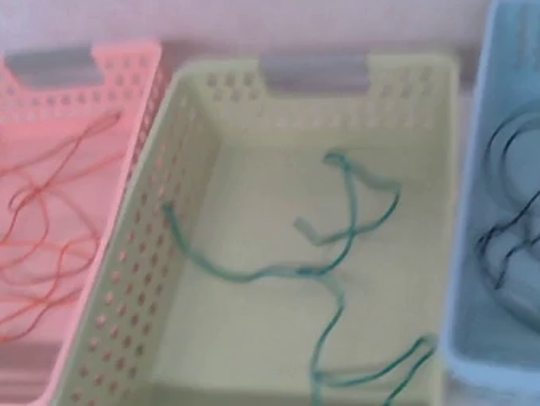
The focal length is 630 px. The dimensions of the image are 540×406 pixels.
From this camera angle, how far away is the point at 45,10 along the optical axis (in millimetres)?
586

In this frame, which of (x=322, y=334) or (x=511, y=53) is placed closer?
(x=322, y=334)

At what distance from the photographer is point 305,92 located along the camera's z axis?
0.48 meters

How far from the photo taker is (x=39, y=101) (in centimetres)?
57.8

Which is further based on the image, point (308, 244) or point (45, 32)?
point (45, 32)

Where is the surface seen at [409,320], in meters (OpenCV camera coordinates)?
(0.091, 0.077, 0.406)

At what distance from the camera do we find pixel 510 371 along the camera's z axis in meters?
0.29

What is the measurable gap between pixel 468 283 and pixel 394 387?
0.08 meters

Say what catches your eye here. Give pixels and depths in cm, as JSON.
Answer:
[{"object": "blue basket", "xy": [518, 24], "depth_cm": 45.1}]

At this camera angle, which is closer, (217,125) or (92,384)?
(92,384)

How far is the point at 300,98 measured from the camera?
48.3 cm

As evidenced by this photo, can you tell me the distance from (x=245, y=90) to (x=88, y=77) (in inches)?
5.65

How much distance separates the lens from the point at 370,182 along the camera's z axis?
47.7 centimetres

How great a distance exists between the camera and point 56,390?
0.36 metres

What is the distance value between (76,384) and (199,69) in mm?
236

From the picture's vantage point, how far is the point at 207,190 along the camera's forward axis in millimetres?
514

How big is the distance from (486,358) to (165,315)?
0.22 meters

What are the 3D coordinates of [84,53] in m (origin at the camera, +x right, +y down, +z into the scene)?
(-0.146, -0.119, 0.529)
